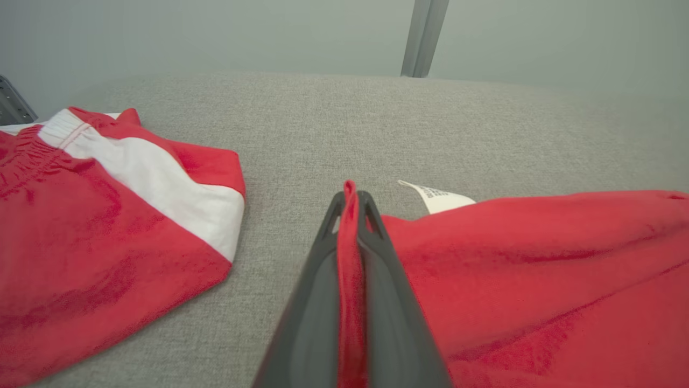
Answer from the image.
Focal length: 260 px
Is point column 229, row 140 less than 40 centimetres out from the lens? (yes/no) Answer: yes
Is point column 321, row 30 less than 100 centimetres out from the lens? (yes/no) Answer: yes
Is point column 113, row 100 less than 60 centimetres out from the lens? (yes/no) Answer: yes
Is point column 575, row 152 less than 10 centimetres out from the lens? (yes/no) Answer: no
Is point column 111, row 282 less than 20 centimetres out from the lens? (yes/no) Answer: yes
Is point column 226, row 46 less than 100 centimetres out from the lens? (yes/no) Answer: yes
